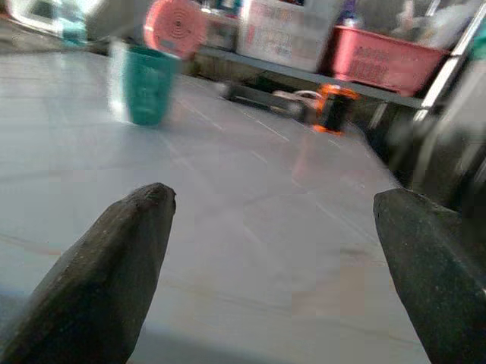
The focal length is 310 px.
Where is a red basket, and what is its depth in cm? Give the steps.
Location: (389, 58)
Endpoints: (329, 49), (429, 74)
Apparent span = √((429 - 329)² + (74 - 49)²) = 103 px
Real span ≈ 26.3 cm
Depth = focal length · real span / apparent span = 310 · 26.3 / 103 = 79.2 cm
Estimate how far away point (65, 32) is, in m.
0.84
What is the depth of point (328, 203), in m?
0.34
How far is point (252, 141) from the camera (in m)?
0.46
